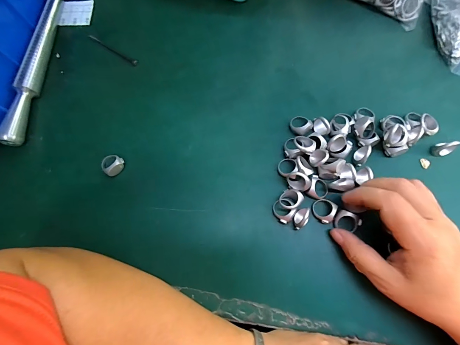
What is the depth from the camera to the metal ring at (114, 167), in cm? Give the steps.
Edge pixels: (101, 165), (125, 165)
True size across the line of sight: about 2.4 cm
Apparent size = 125 - 101 = 24 px
Focal length: about 250 px
Depth = focal length * true size / apparent size = 250 * 2.4 / 24 = 25.0 cm
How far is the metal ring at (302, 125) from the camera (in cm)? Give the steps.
Edge pixels: (289, 125), (313, 125)
True size across the line of sight: about 2.6 cm
Apparent size = 313 - 289 = 24 px
Depth = focal length * true size / apparent size = 250 * 2.6 / 24 = 27.1 cm
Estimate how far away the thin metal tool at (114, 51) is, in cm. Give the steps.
Edge pixels: (88, 37), (137, 64)
True size across the line of sight: about 6.7 cm
Apparent size = sqrt((137 - 88)^2 + (64 - 37)^2) = 56 px
Depth = focal length * true size / apparent size = 250 * 6.7 / 56 = 29.9 cm
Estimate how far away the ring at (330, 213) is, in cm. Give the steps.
Edge pixels: (311, 208), (337, 208)
True size across the line of sight: about 2.5 cm
Apparent size = 337 - 311 = 26 px
Depth = focal length * true size / apparent size = 250 * 2.5 / 26 = 24.0 cm
